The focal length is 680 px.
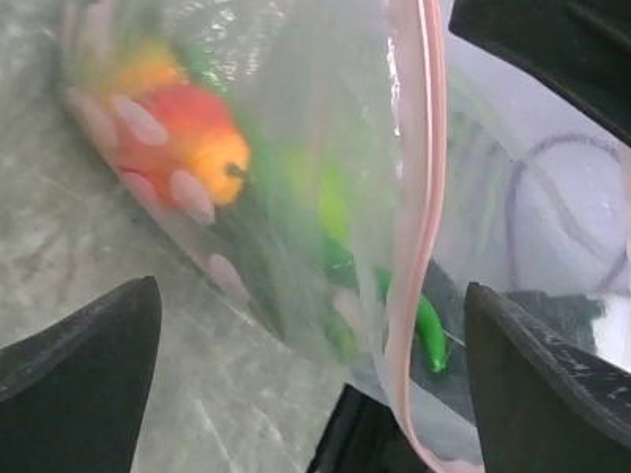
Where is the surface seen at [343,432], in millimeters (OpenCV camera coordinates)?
(18, 125, 439)

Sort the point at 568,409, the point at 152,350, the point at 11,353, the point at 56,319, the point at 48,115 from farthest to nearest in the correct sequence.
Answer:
the point at 48,115 → the point at 56,319 → the point at 152,350 → the point at 11,353 → the point at 568,409

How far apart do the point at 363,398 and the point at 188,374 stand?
0.129m

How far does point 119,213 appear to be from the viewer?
0.383 meters

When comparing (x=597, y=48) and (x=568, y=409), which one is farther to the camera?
(x=597, y=48)

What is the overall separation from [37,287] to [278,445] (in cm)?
16.7

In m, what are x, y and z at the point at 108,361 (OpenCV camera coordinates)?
(-0.036, 0.021, 0.119)

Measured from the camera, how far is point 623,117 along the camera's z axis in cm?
18.1

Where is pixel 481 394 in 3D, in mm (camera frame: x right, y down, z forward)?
(32, 30, 129)

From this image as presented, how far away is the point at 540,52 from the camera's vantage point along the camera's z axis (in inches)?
7.38

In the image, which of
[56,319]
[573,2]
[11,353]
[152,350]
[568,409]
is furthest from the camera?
[56,319]

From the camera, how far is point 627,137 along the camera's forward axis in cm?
18.0

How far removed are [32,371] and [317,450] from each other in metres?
0.359

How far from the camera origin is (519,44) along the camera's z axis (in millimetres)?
190

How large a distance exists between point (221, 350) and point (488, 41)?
0.862 feet

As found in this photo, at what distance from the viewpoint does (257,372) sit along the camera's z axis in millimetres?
415

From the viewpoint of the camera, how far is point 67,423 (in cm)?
10.2

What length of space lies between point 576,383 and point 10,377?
0.245ft

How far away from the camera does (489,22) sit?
7.50 inches

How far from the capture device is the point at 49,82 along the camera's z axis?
37.5cm

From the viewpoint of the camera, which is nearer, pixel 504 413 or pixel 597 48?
pixel 504 413

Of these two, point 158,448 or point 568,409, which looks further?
point 158,448

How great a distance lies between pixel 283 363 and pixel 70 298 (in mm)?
138
